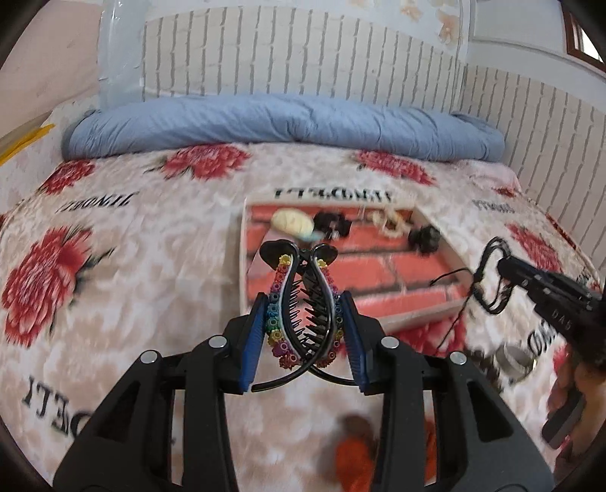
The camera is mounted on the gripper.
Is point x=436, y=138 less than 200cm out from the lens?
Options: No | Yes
Yes

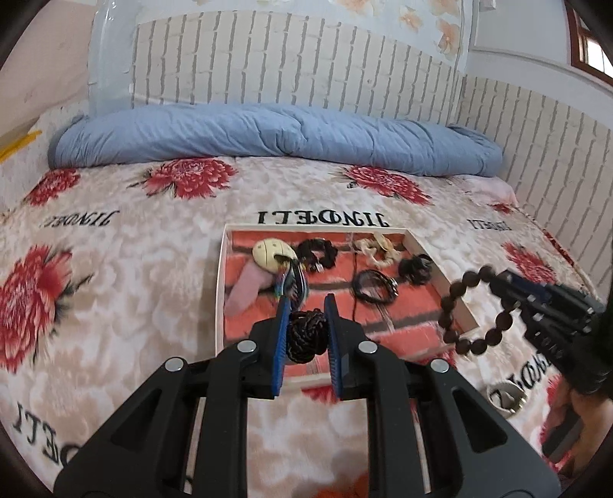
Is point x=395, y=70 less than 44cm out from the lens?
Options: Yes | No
No

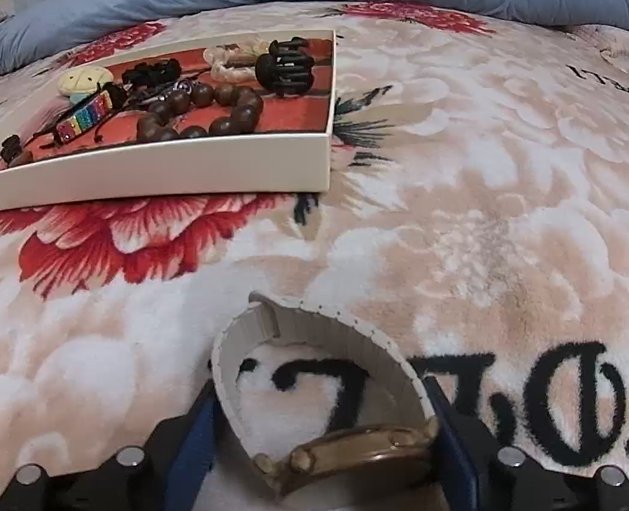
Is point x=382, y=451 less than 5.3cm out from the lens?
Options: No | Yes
No

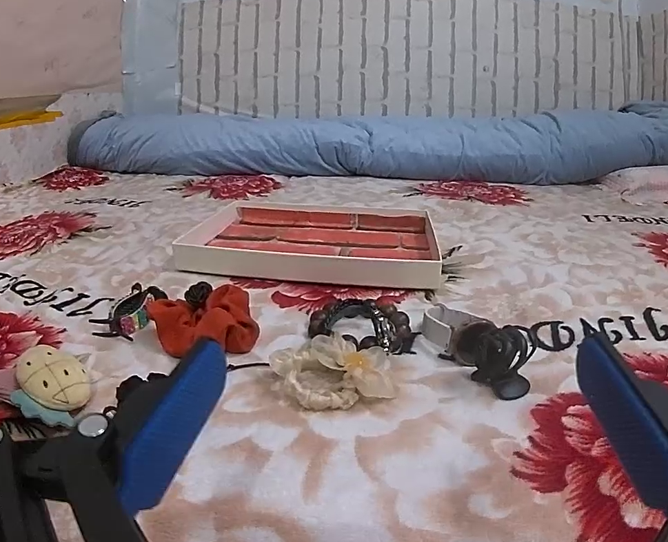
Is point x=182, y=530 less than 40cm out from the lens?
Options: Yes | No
Yes

